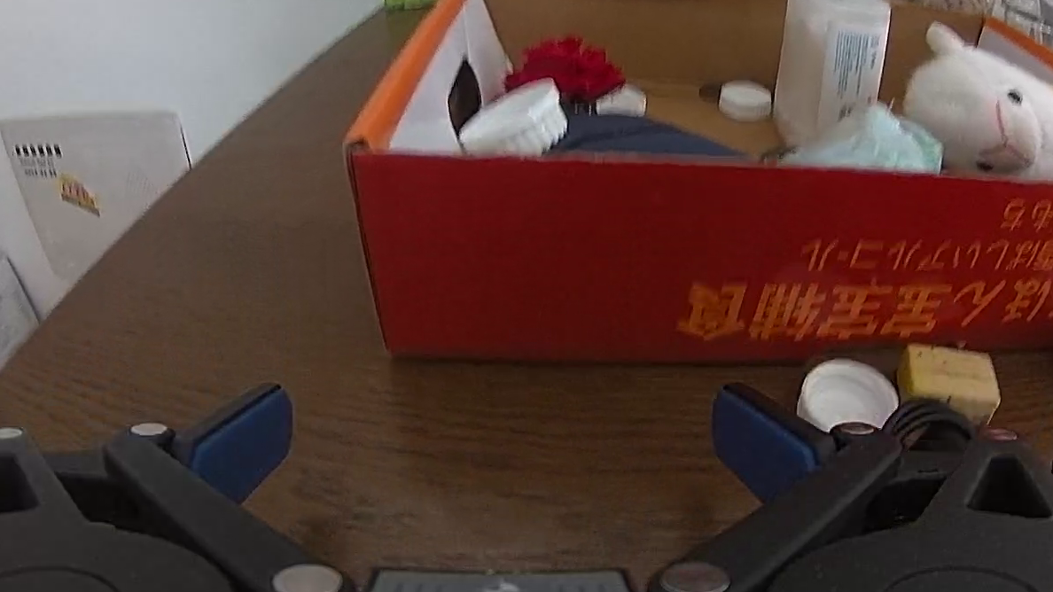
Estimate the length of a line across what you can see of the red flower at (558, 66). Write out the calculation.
Actual size ≈ 4.8 cm
Edge pixels: (522, 60), (624, 79)
Apparent size = √((624 − 522)² + (79 − 60)²) = 104 px
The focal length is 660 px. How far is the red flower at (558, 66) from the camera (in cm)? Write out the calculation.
Depth = focal length × actual size / apparent size = 660 × 4.8 / 104 = 30.5 cm
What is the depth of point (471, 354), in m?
0.195
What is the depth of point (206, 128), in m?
0.827
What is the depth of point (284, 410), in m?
0.134
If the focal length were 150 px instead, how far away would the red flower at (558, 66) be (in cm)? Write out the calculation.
Depth = focal length × actual size / apparent size = 150 × 4.8 / 104 = 6.9 cm
